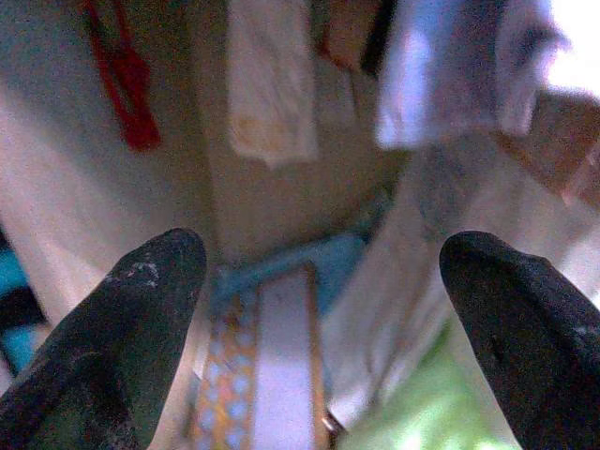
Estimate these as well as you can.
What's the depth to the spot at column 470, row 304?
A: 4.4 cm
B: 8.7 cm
B
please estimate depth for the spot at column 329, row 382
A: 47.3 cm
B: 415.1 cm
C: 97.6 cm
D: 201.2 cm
A
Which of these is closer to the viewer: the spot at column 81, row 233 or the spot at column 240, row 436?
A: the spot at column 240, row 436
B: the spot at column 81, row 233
B
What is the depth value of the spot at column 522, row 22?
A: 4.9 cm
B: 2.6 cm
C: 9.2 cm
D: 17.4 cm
C
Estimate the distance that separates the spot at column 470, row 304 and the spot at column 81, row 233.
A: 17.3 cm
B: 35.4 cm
B
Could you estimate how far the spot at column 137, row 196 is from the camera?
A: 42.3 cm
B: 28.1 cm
A
